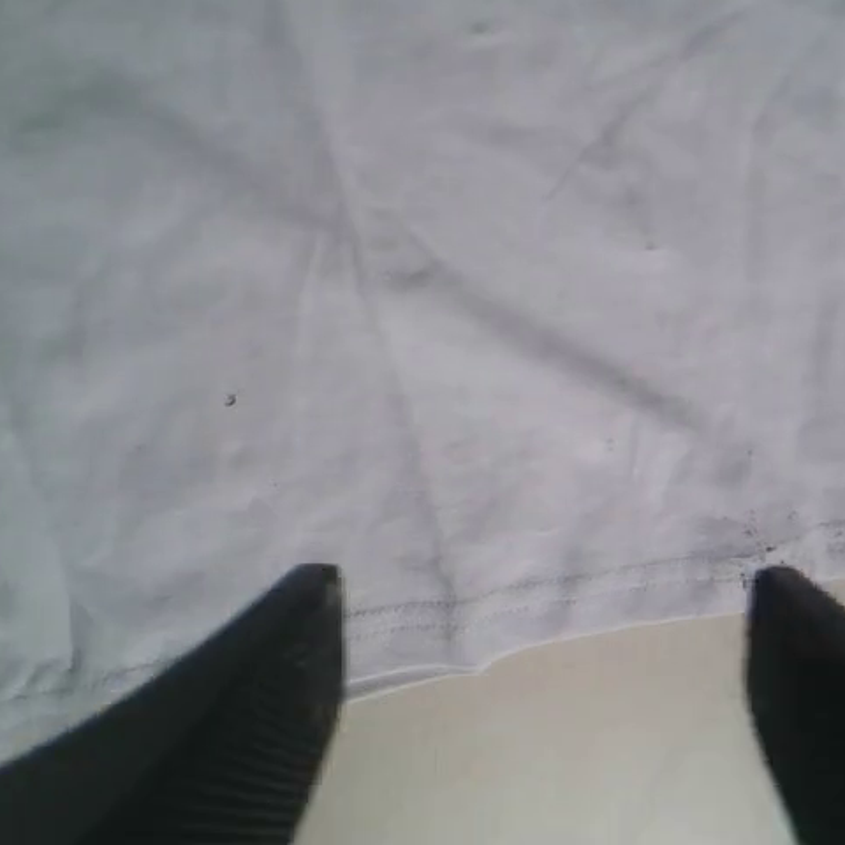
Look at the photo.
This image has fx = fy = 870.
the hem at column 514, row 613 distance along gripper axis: 12.6 cm
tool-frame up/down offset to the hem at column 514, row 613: Down: 8.6 cm
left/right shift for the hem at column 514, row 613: Left: 0.7 cm
